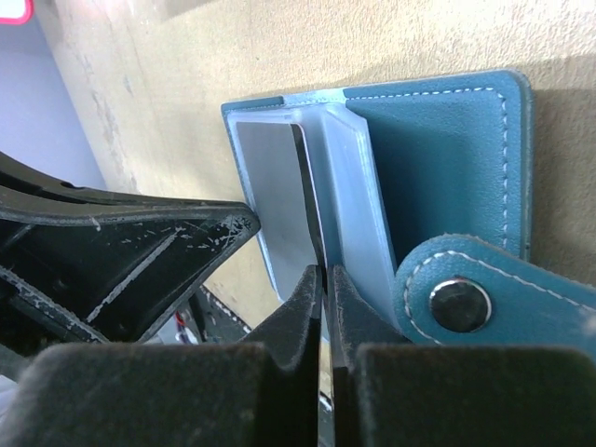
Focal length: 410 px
[request] depth of pixel <23, 127>
Give it in m.
[reply] 0.626m.
[request] depth of the pale sleeves @ <358, 205>
Give it in m.
[reply] 0.114m.
[request] depth of the grey card @ <267, 186>
Give it in m.
[reply] 0.167m.
[request] depth of pixel <88, 64>
Give it in m.
[reply] 0.412m.
